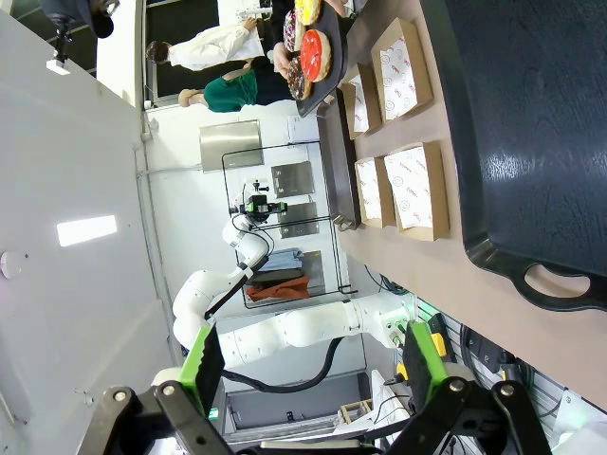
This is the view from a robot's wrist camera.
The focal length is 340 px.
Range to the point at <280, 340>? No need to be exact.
around 95cm
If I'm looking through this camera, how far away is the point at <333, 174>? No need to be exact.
around 109cm
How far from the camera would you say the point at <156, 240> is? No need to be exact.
around 421cm
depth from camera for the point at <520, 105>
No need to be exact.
around 28cm
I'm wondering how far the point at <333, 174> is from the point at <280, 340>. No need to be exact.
around 54cm
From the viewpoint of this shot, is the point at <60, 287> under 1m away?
no
